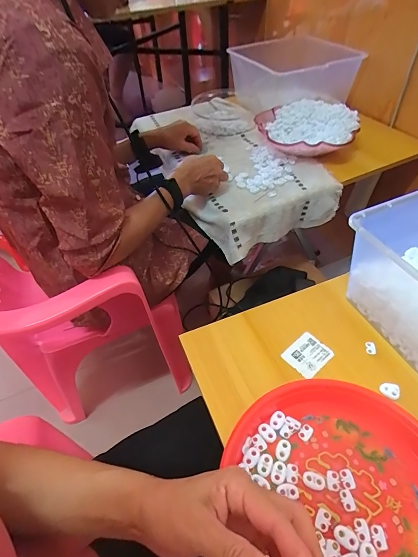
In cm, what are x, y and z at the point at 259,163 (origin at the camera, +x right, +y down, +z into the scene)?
(11.8, -26.7, 74.9)

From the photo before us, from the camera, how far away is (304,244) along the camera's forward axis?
3.777ft

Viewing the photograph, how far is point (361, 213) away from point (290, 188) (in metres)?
0.298

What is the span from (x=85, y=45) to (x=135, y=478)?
0.436 metres

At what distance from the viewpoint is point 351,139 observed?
0.703m

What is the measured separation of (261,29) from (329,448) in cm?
130.7

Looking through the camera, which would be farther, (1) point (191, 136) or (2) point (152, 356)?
(2) point (152, 356)

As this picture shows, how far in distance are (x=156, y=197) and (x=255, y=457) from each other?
43.2cm

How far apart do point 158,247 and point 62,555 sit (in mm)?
496

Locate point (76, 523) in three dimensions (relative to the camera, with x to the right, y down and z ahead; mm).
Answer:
(-112, 208, 273)

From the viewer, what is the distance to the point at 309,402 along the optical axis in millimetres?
393

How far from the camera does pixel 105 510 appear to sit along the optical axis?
0.871 feet

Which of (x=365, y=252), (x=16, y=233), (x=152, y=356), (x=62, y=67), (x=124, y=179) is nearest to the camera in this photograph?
(x=62, y=67)

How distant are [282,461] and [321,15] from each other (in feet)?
5.427

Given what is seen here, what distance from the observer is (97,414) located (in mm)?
884

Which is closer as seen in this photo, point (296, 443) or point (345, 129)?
point (296, 443)

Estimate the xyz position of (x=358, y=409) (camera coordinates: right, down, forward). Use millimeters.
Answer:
(177, 155, 384)

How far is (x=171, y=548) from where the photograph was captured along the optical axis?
0.226m

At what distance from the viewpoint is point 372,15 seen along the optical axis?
76.7 cm

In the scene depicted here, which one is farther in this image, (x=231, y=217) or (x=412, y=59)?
(x=412, y=59)

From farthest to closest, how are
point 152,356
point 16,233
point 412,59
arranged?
point 152,356, point 412,59, point 16,233

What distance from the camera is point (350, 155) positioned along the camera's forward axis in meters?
0.764

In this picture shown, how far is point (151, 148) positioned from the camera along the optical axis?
30.34 inches
